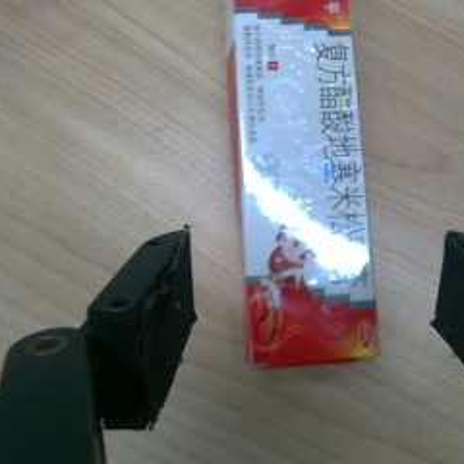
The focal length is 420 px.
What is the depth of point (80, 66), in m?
0.16
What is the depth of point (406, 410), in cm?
14.9
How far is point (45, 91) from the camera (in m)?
0.16
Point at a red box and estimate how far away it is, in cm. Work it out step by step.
Location: (306, 182)
Opposite edges: (236, 186), (363, 175)
Span in pixels = sqrt((363 - 236)^2 + (186 - 175)^2) = 127 px
True span: about 4.1 cm
Distance = focal length * true span / span in pixels = 420 * 4.1 / 127 = 13.6 cm
